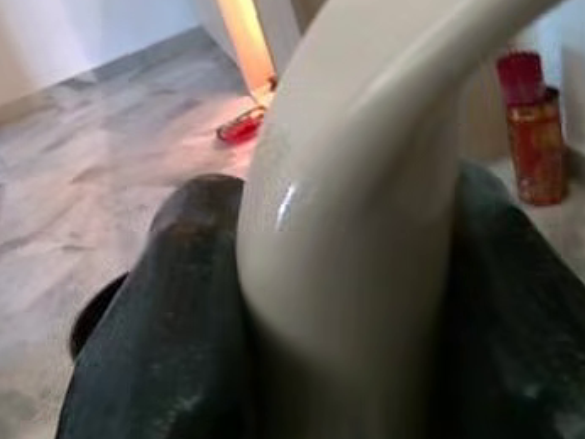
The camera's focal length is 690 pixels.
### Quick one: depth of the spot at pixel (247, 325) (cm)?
6.6

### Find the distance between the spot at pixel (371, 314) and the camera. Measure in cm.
6.3

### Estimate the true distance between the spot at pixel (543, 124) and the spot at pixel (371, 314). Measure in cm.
128.2

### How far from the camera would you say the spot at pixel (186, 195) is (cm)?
8.0

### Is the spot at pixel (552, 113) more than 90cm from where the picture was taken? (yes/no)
Yes.

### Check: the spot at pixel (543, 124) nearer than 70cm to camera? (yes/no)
No.

